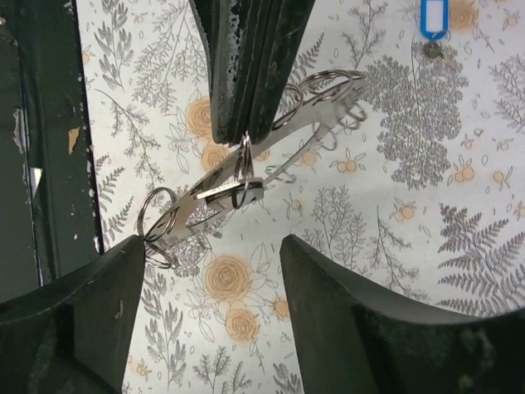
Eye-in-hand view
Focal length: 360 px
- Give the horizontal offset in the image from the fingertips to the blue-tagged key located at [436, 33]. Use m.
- Probably 0.195 m right.
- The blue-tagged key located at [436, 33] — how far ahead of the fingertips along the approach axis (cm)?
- 22.9 cm more.
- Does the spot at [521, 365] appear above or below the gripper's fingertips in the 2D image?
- The spot at [521, 365] appears below the gripper's fingertips in the 2D image.
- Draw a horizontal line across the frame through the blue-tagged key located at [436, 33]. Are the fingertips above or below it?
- The fingertips appear below the blue-tagged key located at [436, 33] in the frame.
